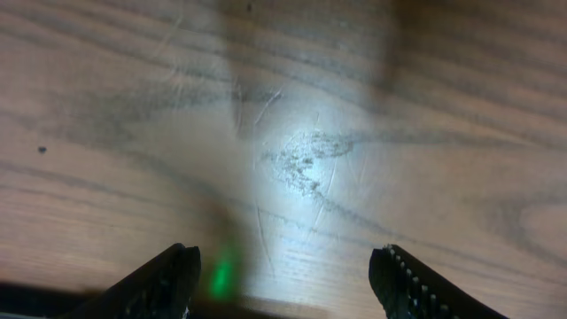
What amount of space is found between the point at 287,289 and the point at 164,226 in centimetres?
9.8

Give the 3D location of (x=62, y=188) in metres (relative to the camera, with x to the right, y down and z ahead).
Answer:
(-0.123, 0.016, 0.156)

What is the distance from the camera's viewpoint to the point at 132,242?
0.183 meters

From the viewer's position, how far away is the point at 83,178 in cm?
15.1

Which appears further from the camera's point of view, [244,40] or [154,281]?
[244,40]

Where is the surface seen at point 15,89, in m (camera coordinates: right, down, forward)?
(-0.116, -0.030, 0.122)

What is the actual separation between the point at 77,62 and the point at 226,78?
0.195ft

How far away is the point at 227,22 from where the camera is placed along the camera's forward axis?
10.0cm

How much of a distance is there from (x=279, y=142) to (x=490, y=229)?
0.126 meters

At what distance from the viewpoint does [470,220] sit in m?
0.153

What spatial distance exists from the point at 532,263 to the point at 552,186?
0.216ft

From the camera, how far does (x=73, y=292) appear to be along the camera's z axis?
0.229 metres

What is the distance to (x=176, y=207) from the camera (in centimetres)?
16.0

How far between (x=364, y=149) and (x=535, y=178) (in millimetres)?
83

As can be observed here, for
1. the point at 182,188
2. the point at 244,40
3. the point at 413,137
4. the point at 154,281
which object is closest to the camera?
the point at 154,281

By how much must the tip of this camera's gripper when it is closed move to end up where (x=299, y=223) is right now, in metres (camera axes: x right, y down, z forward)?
(0.009, 0.002, 0.067)

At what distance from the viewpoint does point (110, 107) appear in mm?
124

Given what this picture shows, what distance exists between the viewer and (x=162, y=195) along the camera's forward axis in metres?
0.155

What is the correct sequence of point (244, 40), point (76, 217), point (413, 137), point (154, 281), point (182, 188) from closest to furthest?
point (154, 281) → point (244, 40) → point (413, 137) → point (182, 188) → point (76, 217)

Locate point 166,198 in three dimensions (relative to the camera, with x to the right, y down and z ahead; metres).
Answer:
(-0.065, 0.021, 0.156)

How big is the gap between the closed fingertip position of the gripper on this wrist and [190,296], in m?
0.034

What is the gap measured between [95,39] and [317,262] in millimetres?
164

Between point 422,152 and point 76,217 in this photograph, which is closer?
point 422,152

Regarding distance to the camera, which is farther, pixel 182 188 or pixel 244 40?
pixel 182 188

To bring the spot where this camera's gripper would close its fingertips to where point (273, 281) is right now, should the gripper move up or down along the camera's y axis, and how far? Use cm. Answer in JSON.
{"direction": "down", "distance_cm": 5.1}

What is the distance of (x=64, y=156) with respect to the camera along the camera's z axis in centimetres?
14.3

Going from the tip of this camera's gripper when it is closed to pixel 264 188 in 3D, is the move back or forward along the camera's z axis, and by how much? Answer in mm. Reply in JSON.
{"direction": "forward", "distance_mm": 52}
